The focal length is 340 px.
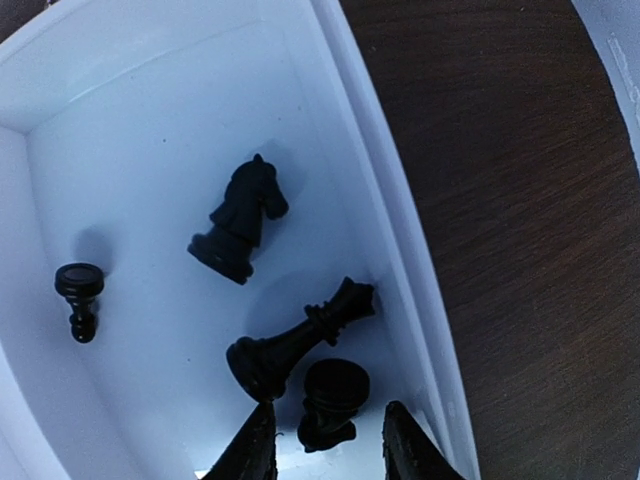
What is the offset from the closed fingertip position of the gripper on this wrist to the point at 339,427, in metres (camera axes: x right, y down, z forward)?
(0.002, 0.000, -0.005)

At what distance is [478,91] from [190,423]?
144 millimetres

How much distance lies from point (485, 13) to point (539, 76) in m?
0.03

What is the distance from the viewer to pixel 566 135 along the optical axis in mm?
100

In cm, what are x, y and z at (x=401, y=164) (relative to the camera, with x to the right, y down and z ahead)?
(2.2, -2.1, 9.7)

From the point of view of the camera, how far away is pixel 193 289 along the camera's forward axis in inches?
3.59

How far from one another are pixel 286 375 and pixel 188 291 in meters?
0.04

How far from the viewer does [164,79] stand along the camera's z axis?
8.8 cm

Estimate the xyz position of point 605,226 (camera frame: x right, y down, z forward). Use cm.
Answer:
(11.1, -0.4, 10.3)

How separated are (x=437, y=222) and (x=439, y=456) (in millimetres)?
65

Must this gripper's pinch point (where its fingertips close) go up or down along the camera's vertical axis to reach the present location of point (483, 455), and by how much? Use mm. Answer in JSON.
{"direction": "down", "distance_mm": 29}

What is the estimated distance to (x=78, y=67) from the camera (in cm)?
8.6

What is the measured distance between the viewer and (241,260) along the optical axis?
8.2 centimetres

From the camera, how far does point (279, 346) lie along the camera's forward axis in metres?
0.08

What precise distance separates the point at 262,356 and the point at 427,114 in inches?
3.32

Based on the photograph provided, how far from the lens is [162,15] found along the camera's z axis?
0.09 meters

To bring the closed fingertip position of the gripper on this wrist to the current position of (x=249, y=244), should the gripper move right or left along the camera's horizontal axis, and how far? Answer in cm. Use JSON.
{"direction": "left", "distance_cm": 2.1}

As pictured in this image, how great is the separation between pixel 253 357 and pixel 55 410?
93 millimetres

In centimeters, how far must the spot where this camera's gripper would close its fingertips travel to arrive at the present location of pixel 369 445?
1.9

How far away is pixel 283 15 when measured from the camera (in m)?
0.09

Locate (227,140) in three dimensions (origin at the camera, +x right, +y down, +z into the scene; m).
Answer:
(-0.027, -0.027, 0.090)

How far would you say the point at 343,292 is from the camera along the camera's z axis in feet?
0.28
